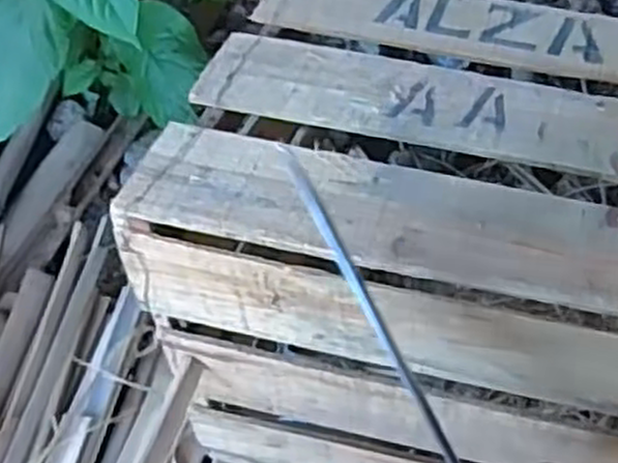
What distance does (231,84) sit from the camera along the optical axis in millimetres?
667

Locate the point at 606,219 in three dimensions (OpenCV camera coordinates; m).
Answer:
(0.207, -0.009, 0.540)

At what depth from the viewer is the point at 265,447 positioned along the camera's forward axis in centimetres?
78.5

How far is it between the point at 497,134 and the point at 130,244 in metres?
0.282

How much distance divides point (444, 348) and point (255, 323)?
14.7 centimetres

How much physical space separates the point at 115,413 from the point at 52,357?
0.094m

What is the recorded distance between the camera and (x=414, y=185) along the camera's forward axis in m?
0.577

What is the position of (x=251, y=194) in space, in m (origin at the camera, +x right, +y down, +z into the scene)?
(-0.039, -0.027, 0.588)

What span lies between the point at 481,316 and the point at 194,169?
23.4 cm

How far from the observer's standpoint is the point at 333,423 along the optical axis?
693 mm

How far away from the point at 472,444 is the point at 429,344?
0.116 meters

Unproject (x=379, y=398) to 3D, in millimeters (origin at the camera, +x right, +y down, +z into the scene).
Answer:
(58, 132, 644)

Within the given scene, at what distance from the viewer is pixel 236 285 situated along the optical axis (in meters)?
0.599

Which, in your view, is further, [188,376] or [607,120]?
[188,376]

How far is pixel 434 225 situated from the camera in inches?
21.55

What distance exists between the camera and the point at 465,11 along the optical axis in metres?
0.720

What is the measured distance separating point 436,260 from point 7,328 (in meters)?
0.598

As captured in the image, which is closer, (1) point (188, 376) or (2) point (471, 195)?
(2) point (471, 195)

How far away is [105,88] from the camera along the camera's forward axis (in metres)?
1.205

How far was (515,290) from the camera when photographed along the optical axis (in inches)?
20.16
